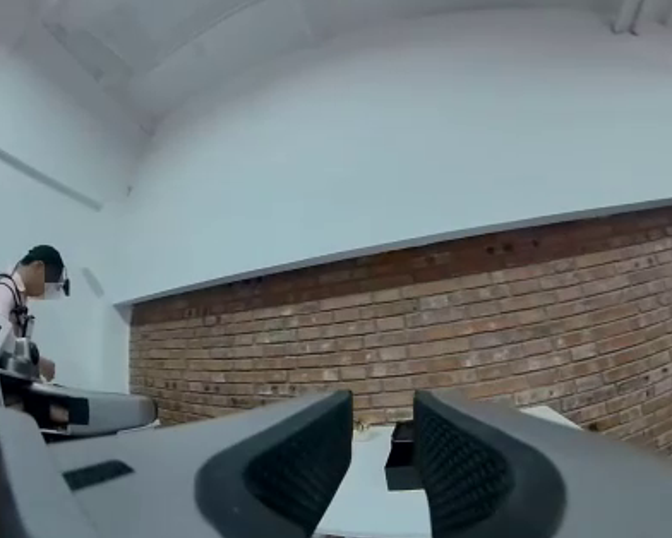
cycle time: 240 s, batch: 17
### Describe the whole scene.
Two grey gripper fingers with dark textured pads reach in from the bottom, over a white surface with a small black box-like object on it. Behind them is a brick wall with a large white wall section above it. At the left edge, a person in a dark cap and a face covering is looking down near some equipment.

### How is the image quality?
Slightly soft, with wide-angle distortion.

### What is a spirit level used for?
It is used to check whether a surface is level or upright.

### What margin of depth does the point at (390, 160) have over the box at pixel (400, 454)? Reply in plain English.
Approximately 51 centimeters.

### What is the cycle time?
The cycle time is 240 s.

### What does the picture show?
A robot gripper's view of a white surface in a room with a brick and white wall, with a person working at the left.

